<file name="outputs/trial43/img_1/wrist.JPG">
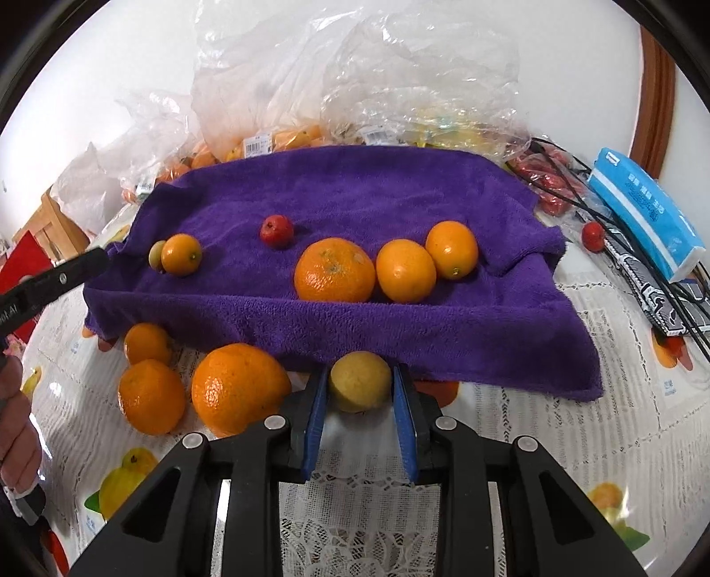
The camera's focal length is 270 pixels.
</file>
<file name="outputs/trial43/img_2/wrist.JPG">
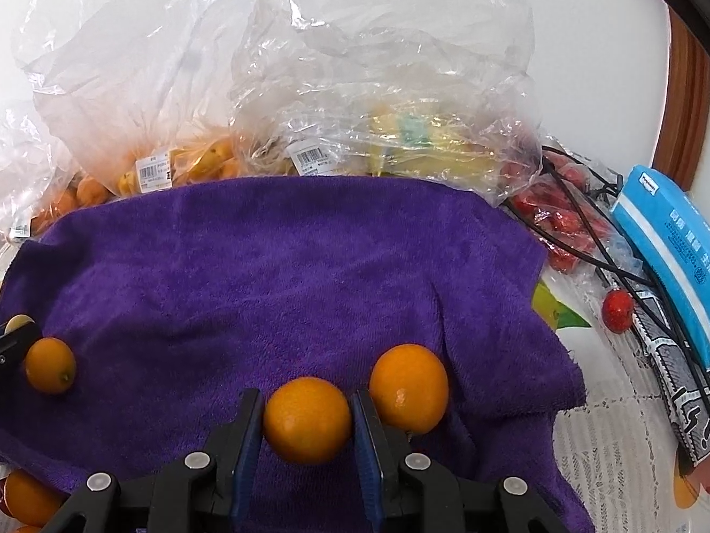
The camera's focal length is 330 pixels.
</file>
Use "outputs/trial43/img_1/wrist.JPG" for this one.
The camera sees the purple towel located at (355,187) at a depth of 24.3 centimetres.
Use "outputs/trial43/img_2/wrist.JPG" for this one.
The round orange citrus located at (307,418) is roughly 2.8 centimetres across.
